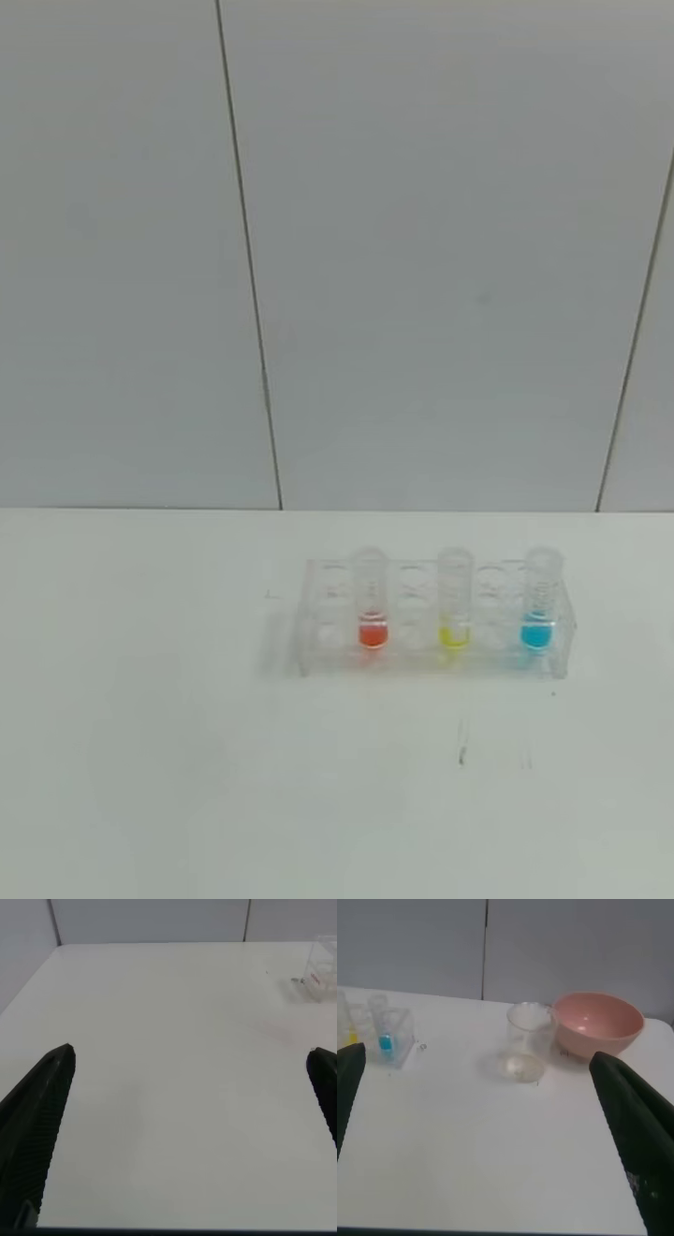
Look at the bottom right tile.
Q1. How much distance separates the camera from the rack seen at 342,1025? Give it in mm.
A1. 520 millimeters.

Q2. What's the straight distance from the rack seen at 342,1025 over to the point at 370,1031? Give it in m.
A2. 0.052 meters.

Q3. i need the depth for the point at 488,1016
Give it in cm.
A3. 64.2 centimeters.

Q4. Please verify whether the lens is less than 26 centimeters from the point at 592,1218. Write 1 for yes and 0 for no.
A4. 0

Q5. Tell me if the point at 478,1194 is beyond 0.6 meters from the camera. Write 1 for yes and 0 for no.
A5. 0

